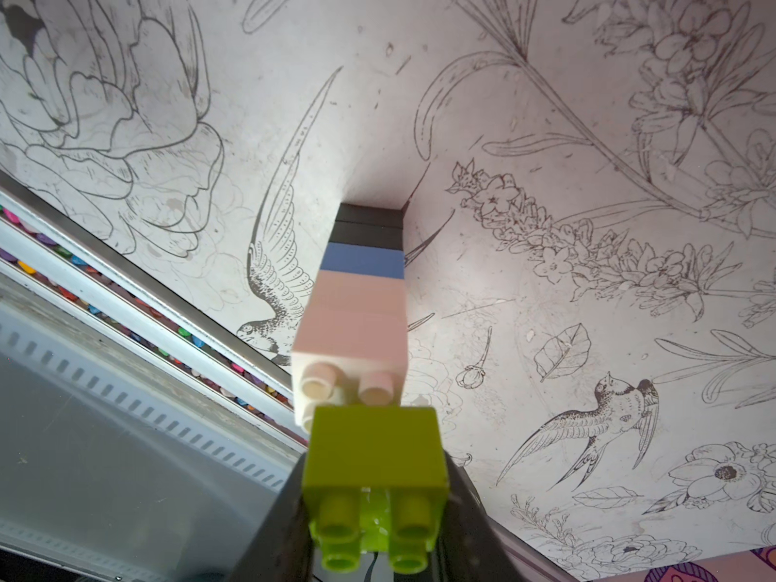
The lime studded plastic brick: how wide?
2.8 cm
